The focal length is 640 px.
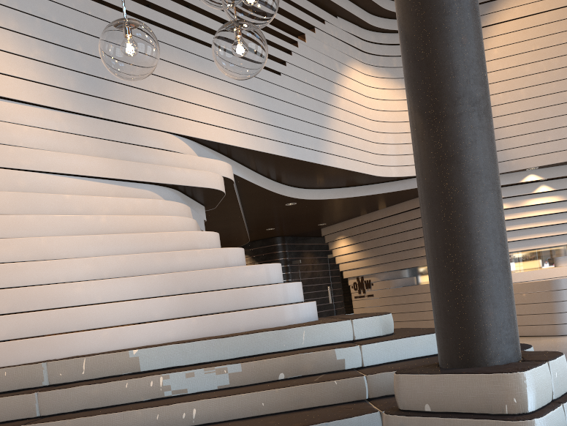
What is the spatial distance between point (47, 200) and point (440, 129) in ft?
10.9

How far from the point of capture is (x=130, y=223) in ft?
17.9

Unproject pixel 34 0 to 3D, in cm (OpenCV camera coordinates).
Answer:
(-197, -166, 553)

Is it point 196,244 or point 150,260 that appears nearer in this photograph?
point 150,260

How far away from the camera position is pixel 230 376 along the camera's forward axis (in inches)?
171

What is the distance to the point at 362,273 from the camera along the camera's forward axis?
1426cm

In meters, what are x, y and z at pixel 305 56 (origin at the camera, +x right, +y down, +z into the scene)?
(0.30, -2.07, 9.07)

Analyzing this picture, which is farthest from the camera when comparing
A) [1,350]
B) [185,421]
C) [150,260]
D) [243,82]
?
[243,82]

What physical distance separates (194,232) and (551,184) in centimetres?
727

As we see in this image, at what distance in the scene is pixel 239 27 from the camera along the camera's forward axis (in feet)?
6.49

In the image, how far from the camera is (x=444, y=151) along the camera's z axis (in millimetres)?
2889

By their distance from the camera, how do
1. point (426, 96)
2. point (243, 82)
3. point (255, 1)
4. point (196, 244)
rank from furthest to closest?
point (243, 82)
point (196, 244)
point (426, 96)
point (255, 1)

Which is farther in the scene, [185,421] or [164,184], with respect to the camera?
[164,184]

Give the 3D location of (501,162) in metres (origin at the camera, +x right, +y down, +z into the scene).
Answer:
(3.50, -0.80, 10.43)

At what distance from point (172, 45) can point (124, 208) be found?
80.8 inches

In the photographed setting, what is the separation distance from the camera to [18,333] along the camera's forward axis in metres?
4.46

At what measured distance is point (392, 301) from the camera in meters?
13.5

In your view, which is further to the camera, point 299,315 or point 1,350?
point 299,315

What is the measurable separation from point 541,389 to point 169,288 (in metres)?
3.13

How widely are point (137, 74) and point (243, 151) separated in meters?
5.81

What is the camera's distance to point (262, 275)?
532 cm

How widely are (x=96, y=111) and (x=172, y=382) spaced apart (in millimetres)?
2658

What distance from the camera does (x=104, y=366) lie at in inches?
173
